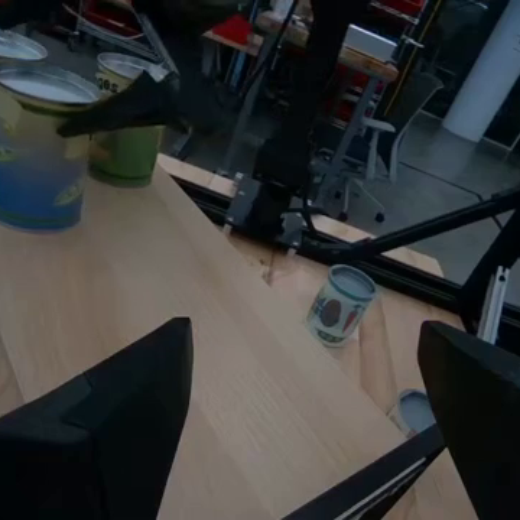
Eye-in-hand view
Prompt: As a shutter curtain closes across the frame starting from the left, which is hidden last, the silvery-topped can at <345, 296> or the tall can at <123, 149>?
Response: The silvery-topped can.

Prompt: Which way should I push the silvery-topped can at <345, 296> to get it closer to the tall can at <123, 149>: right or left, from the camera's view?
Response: Left.

